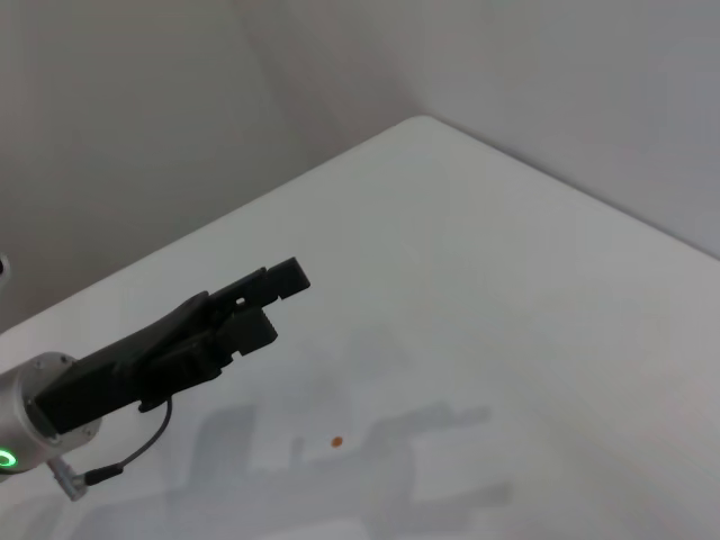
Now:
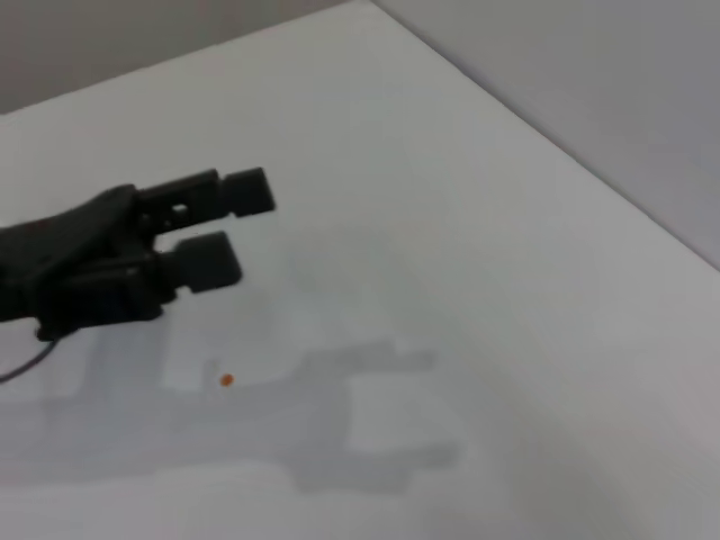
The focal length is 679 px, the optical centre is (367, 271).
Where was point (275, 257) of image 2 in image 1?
[342, 344]
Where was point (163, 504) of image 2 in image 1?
out of view
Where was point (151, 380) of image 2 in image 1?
[248, 461]
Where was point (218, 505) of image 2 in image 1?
out of view
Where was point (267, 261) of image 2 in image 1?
[336, 349]
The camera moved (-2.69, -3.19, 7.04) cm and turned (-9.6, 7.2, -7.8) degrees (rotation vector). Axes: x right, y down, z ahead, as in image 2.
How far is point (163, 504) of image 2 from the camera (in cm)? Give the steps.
Match in image 1: out of view, so can't triangulate
Estimated depth ≈ 38.2 cm
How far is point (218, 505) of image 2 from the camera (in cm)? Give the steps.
Match in image 1: out of view, so can't triangulate
Estimated depth ≈ 37.7 cm
